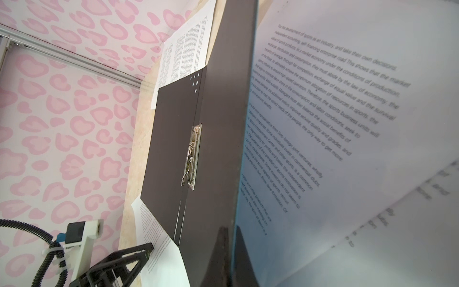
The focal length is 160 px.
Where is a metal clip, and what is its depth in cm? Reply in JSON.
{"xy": [185, 179], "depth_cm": 27.9}
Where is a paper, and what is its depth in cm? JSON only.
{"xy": [185, 47], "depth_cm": 38.6}
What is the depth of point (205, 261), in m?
0.13
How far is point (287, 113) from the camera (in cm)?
16.3
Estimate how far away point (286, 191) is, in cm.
15.2
